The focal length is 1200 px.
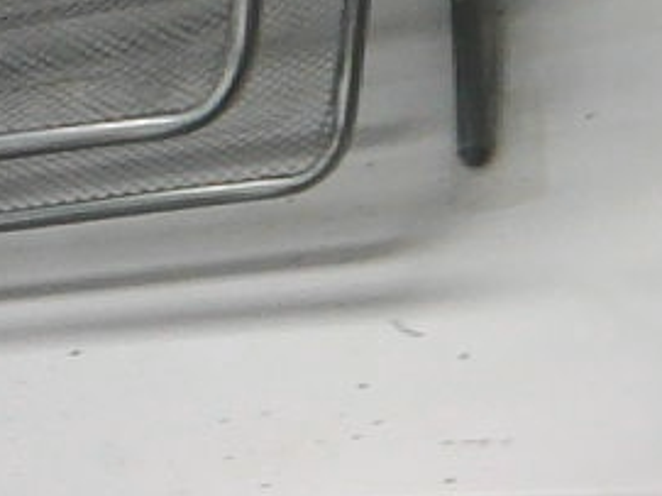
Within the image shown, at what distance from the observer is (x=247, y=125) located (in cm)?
39.4

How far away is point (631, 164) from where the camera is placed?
357 mm

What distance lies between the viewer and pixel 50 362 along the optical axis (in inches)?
16.04

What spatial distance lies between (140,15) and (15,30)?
2.20 inches

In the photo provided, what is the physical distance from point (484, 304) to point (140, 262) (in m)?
0.124

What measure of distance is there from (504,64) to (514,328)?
0.302ft

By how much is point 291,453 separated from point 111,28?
0.183m

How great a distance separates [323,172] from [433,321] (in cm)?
5.8

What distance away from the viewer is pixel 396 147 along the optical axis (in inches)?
15.40

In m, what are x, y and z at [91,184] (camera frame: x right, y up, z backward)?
(-0.081, 0.021, -0.415)

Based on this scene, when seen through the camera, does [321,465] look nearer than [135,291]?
Yes

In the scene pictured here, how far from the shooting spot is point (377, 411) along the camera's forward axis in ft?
1.159

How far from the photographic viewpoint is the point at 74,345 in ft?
1.335

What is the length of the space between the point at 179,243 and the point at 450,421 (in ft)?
0.391

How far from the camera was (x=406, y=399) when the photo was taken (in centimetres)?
35.2

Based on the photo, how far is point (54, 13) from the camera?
1.530 feet

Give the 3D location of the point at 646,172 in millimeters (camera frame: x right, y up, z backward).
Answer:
(93, 22, -354)

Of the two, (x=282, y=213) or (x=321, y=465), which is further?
(x=282, y=213)

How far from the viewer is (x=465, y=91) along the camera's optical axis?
37.8 cm

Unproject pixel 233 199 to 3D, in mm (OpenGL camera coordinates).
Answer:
(-28, 14, -350)
